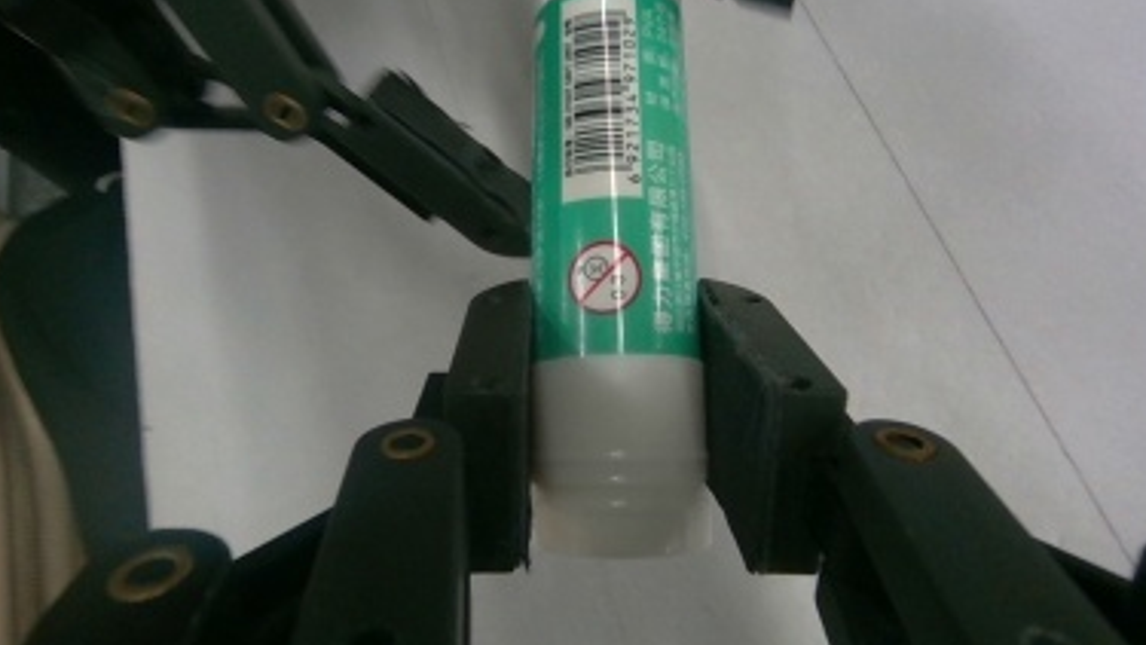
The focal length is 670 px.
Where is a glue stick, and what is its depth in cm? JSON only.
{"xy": [621, 505], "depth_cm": 7.4}
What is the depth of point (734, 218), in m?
0.154
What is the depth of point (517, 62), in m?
0.181
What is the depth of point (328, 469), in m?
0.161
